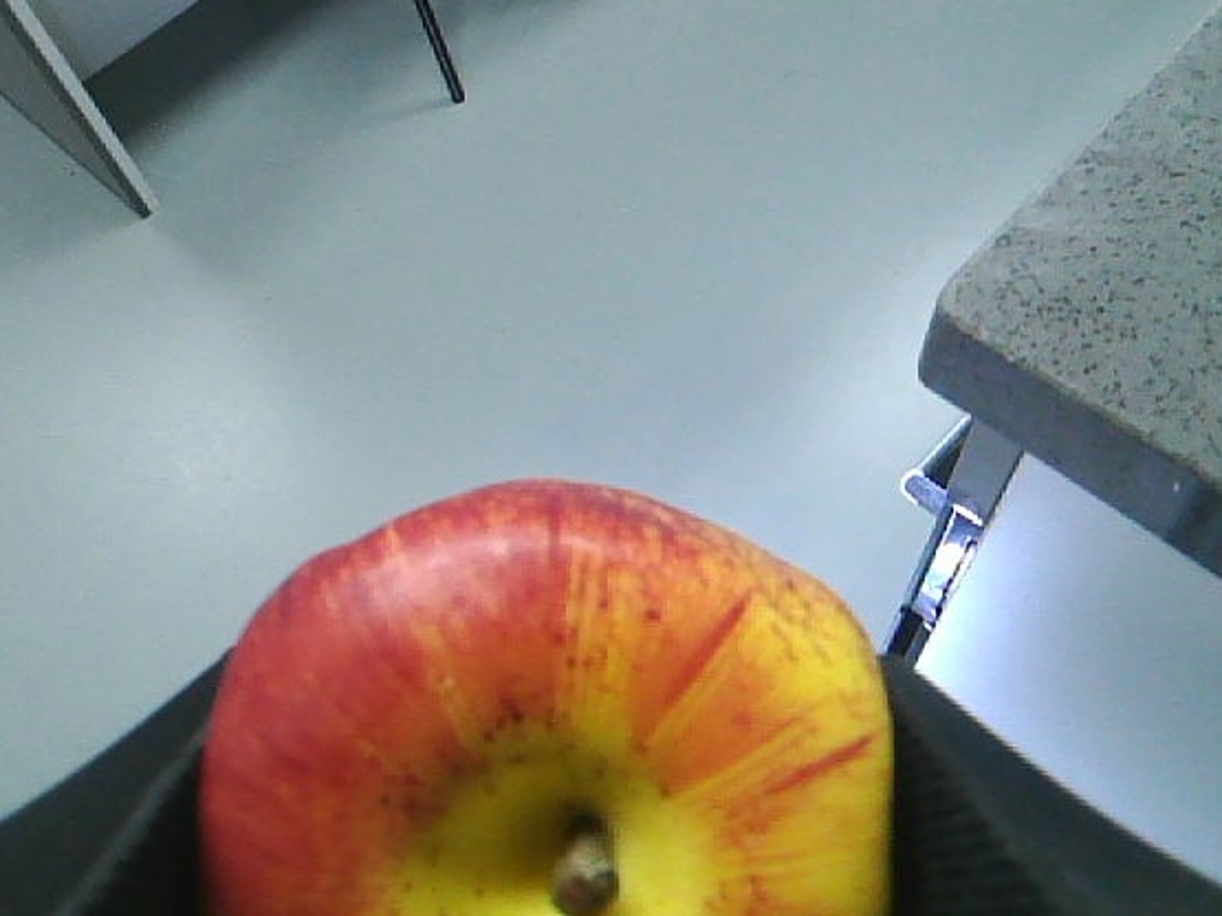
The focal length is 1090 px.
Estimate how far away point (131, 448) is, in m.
1.41
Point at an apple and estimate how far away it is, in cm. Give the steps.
Pixel: (544, 762)
Edge pixels: (205, 750), (890, 750)
Size in the image = 890 - 205 = 685 px
Physical size: about 5.9 cm
Distance from the camera = focal length * physical size / size in the image = 1090 * 5.9 / 685 = 9.4 cm
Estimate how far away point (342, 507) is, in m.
1.34
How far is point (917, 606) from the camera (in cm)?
53.0
